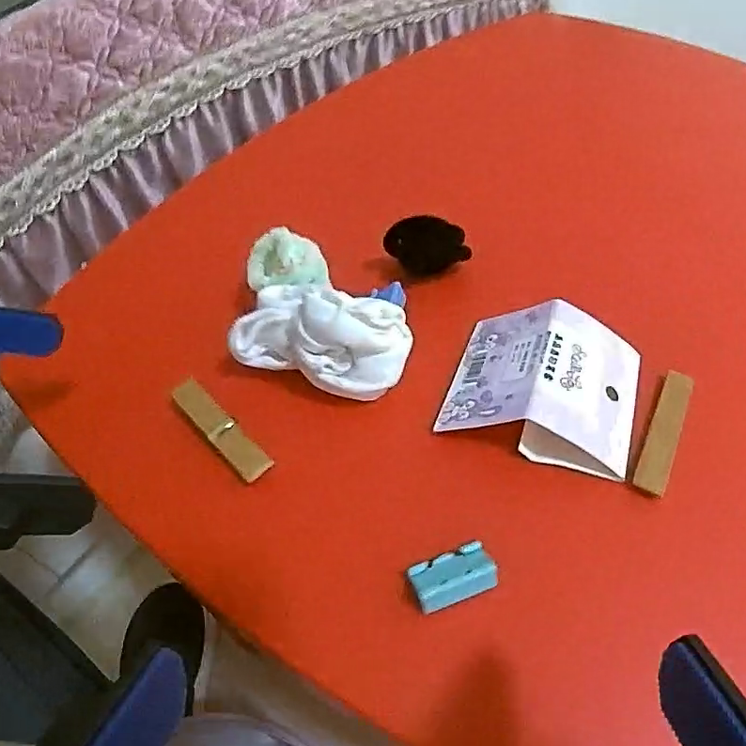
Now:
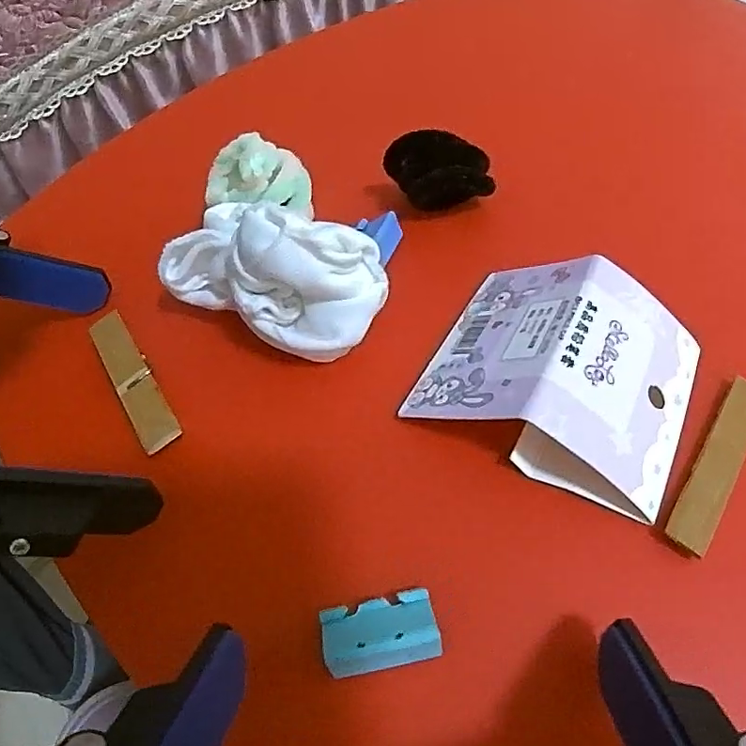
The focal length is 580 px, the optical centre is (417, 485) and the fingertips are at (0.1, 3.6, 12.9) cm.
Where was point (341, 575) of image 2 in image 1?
[416, 542]
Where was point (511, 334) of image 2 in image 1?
[505, 363]
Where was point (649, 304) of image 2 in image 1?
[599, 329]
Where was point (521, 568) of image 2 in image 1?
[539, 521]
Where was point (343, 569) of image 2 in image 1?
[417, 538]
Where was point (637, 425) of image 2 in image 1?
[602, 414]
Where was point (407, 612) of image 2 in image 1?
[469, 559]
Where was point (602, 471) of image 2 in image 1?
[583, 447]
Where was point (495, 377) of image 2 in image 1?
[500, 394]
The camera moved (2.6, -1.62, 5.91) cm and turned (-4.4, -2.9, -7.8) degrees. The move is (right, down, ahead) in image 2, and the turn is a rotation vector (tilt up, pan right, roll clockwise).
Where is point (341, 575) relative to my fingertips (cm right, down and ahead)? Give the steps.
In image 1: (416, 542)
Lens distortion: small
Corrected for the turn = (416, 542) rotated by (4.4, 2.9, 7.8) degrees = (441, 499)
Parallax in x = 441 − 341 = 100 px
Pixels from centre = 441 − 417 = 24 px
Depth = (focal length × move right − pixels from centre × move ahead) ÷ parallax = (580 × 2.6 − 24 × 5.91) ÷ 100 = (1508 − 141.84) ÷ 100 = 1366.16 ÷ 100 = 13.7 cm
Right of the camera = (x − centre x) × depth ÷ focal length = (341 − 417) × 13.7 ÷ 580 = -1.8 cm
Down from the camera = (y − centre y) × depth ÷ focal length = (575 − 485) × 13.7 ÷ 580 = 2.1 cm
Offset = (right, down, depth) − fingertips = (-1.8, 2.1, 13.7) − (0.1, 3.6, 12.9) = (-1.9, -1.5, 0.8) cm
Would the fingertips close on that exact spot? maybe
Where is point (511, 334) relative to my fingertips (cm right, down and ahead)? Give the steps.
In image 1: (505, 363)
Lens distortion: small
Corrected for the turn = (505, 363) rotated by (4.4, 2.9, 7.8) degrees = (557, 330)
Parallax in x = 557 − 511 = 46 px
Pixels from centre = 557 − 417 = 140 px
Depth = (focal length × move right − pixels from centre × move ahead) ÷ parallax = (580 × 2.6 − 140 × 5.91) ÷ 46 = (1508 − 827.4) ÷ 46 = 680.6 ÷ 46 = 14.8 cm
Right of the camera ≈ 2.5 cm
Down from the camera ≈ -4.0 cm
Offset = (right, down, depth) − fingertips = (2.5, -4.0, 14.8) − (0.1, 3.6, 12.9) = (2.4, -7.6, 1.9) cm
Would the fingertips close on that exact spot? no
